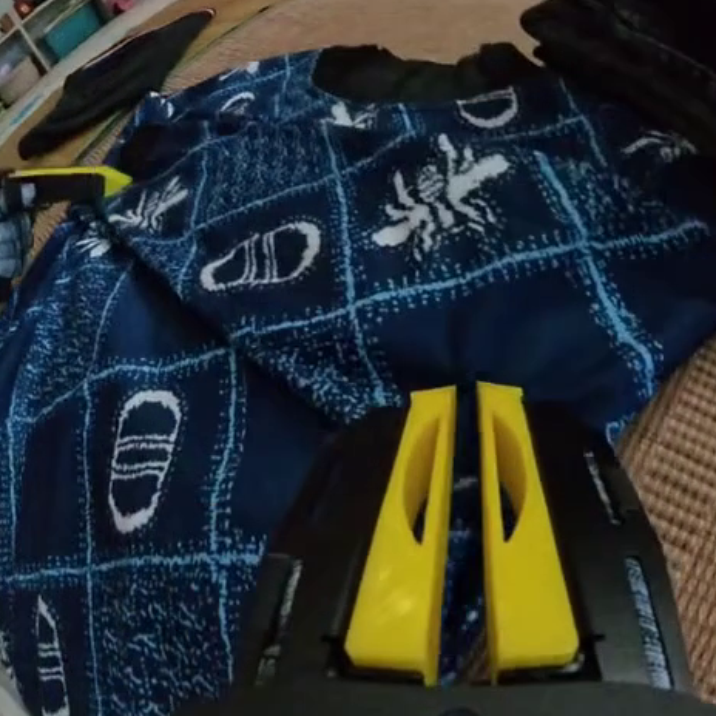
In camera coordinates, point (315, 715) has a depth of 45 millimeters.
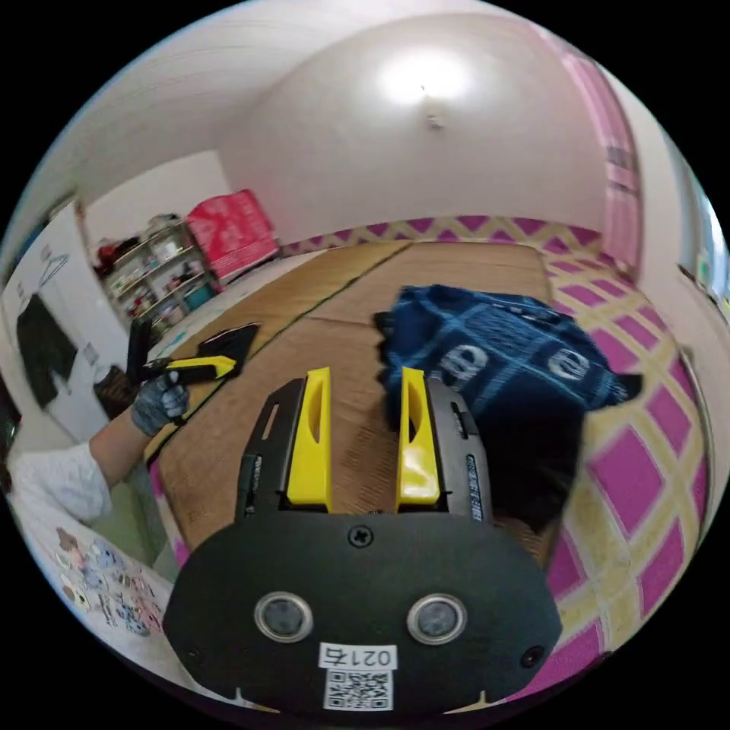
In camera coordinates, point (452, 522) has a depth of 46 millimeters.
